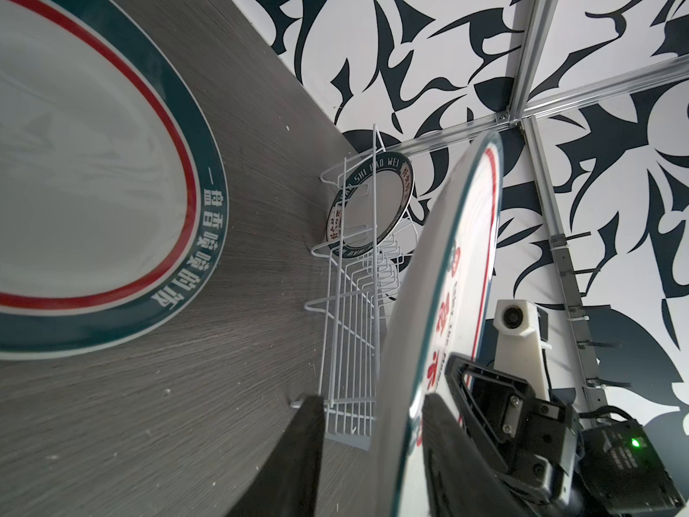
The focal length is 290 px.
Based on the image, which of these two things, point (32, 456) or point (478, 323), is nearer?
point (32, 456)

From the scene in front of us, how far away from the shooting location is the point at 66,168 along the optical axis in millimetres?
176

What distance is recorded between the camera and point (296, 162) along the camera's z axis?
0.45m

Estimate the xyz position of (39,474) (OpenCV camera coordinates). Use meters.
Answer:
(-0.148, 0.098, 0.161)

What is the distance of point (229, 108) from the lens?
32.5 centimetres

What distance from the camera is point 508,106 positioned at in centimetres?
67.9

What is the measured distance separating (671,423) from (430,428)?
864 millimetres

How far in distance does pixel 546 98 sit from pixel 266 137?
0.70 meters

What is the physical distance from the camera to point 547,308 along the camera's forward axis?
662mm

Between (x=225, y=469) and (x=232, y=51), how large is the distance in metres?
0.40

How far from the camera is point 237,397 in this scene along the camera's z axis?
27.7 centimetres

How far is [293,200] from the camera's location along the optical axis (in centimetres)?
42.3

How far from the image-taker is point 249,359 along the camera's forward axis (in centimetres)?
29.7

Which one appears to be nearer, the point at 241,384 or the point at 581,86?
the point at 241,384

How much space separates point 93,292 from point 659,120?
40.20 inches

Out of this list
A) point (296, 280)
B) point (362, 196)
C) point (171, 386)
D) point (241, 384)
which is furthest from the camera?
point (362, 196)

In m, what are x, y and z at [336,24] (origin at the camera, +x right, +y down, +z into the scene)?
(-0.011, -0.346, 0.448)
